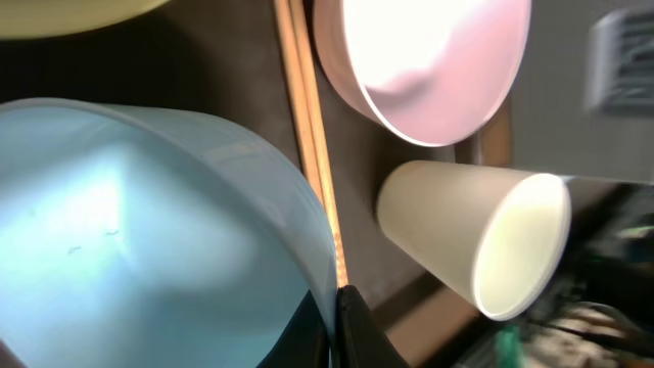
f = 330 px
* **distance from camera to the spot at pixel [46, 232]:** 11.3 cm.
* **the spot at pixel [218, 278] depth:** 13.7 cm.
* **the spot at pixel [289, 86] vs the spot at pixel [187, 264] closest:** The spot at pixel [187, 264].
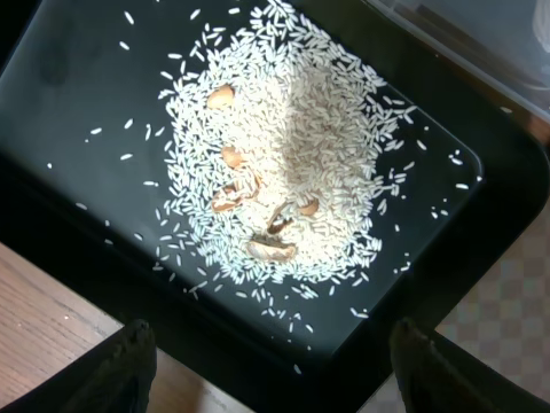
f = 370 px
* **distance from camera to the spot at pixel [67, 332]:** 23.1 cm.
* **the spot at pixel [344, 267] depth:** 21.6 cm.
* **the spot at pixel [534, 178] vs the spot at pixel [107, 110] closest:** The spot at pixel [534, 178].
